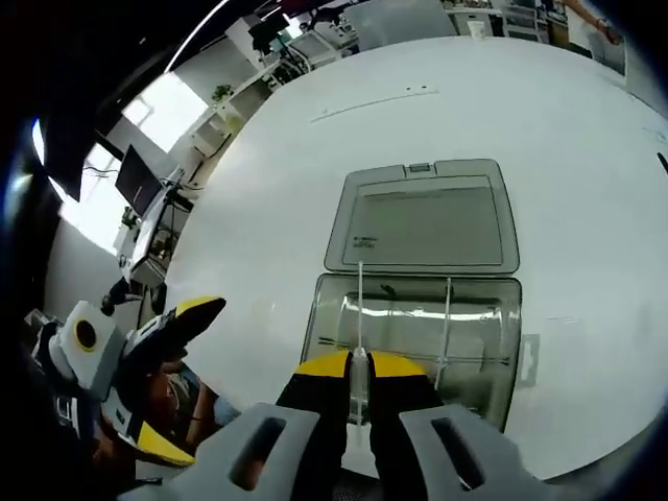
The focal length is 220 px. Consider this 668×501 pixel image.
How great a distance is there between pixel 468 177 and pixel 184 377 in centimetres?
100.7

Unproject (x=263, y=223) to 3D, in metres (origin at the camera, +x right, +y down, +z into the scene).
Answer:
(-0.147, -0.052, 0.344)

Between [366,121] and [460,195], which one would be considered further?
[366,121]

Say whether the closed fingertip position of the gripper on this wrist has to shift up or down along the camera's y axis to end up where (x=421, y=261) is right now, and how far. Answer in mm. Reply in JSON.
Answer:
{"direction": "up", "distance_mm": 50}

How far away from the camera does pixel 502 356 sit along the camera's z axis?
0.445 ft

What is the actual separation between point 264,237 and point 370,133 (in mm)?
243

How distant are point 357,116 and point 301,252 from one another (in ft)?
0.965

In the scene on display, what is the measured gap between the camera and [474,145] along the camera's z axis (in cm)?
23.2

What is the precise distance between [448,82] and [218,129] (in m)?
4.581

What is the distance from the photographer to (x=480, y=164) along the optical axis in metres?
0.176

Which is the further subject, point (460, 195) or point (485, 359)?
point (460, 195)

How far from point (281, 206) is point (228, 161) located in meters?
0.472

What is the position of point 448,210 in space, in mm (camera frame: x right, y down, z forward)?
(92, -43, 194)

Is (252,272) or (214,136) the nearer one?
(252,272)

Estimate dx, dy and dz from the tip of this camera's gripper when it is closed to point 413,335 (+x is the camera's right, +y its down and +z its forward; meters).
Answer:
(0.043, 0.015, 0.052)

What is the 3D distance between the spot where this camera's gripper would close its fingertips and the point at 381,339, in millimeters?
68

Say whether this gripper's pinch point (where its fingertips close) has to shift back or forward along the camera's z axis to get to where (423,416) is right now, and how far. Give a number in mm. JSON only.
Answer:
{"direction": "back", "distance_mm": 75}

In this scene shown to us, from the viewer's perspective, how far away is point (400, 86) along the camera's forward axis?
371mm

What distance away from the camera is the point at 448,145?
0.250 metres

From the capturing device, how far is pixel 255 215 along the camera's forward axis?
0.368m

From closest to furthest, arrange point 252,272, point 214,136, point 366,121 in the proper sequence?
1. point 252,272
2. point 366,121
3. point 214,136

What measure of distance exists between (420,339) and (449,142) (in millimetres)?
250

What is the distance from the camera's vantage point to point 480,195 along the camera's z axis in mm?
179

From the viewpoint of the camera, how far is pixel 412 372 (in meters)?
0.082

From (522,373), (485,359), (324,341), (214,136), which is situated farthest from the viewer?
(214,136)

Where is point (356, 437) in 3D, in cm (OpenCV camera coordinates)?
(0.4, 17.4, 15.7)

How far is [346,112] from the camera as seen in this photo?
15.71 inches
